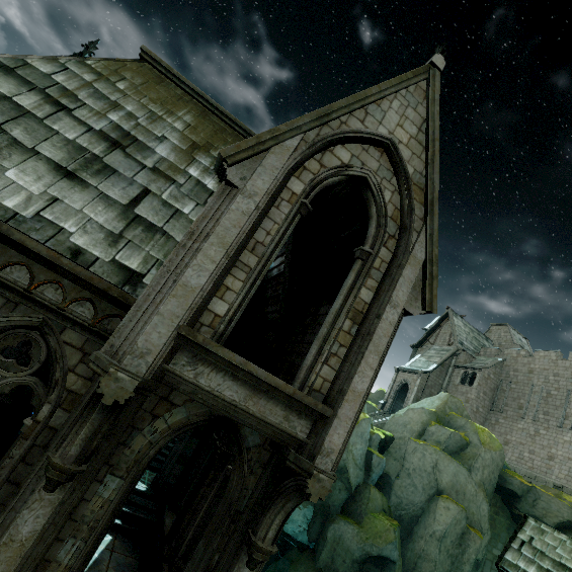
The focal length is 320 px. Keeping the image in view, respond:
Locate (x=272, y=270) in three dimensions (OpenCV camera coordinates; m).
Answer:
(-0.53, -0.64, 13.67)

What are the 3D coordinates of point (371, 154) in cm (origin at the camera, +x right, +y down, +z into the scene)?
(194, -298, 732)

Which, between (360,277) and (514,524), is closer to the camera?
(360,277)

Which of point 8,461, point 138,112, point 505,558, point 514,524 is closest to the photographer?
point 8,461

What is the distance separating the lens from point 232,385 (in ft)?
18.5

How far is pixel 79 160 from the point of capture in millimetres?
6825

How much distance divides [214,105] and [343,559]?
78.5 ft

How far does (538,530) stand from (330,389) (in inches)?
210

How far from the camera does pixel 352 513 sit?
2037 centimetres

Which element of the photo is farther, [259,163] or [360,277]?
[360,277]

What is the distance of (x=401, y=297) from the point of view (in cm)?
681

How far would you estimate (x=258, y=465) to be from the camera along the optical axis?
22.0 ft

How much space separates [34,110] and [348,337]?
788cm

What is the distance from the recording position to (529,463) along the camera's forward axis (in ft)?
88.8

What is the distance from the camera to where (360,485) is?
70.2 feet

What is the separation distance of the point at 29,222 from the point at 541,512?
101ft

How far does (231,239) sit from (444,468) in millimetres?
23679

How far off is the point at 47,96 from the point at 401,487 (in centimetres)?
2722

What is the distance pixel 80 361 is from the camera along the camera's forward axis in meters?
5.94

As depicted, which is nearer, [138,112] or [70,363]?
[70,363]

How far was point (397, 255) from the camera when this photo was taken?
7112mm

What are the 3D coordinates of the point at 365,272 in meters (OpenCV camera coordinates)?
(1.72, -0.28, 6.88)

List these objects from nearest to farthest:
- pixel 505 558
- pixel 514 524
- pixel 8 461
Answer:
pixel 8 461
pixel 505 558
pixel 514 524
